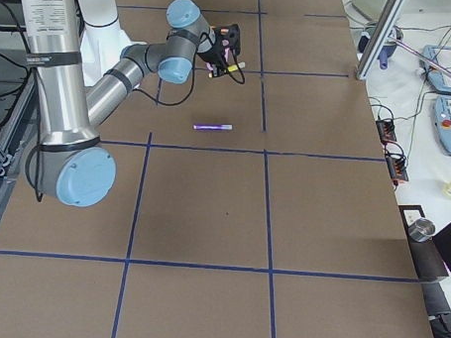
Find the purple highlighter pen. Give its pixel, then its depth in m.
(198, 126), 1.297 m
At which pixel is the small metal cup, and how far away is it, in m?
(421, 230), 1.089 m
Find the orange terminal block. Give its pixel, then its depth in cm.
(395, 164), 128.8 cm
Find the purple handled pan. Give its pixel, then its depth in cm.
(389, 51), 161.5 cm
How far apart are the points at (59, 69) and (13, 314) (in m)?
0.678
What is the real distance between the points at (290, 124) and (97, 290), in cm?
83.7
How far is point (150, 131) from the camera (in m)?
1.297
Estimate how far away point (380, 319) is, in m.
0.936
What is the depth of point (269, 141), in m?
1.269
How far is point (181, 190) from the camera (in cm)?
115.1
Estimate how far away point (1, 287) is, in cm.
98.2
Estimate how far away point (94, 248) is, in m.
1.048
